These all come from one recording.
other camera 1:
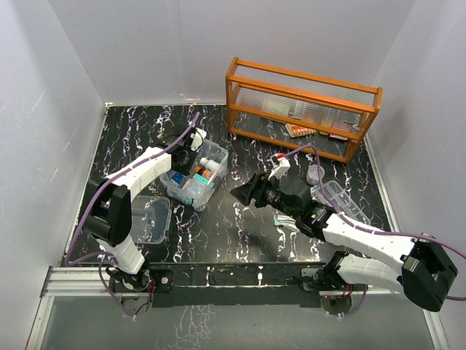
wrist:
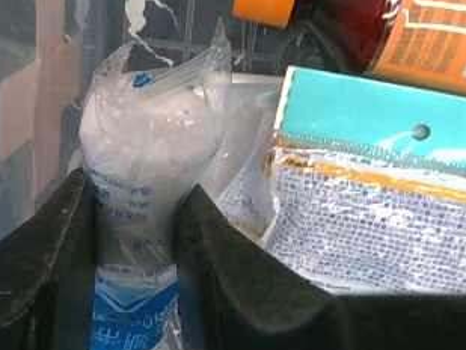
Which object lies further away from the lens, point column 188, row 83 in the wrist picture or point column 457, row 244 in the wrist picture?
Point column 457, row 244 in the wrist picture lies farther out.
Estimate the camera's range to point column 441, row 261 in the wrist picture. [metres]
0.185 m or so.
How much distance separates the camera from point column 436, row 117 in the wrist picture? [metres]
Looks like 0.166 m.
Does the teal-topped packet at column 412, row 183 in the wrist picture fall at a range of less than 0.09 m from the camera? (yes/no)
no
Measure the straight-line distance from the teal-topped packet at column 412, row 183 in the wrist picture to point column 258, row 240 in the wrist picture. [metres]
roughly 0.050 m
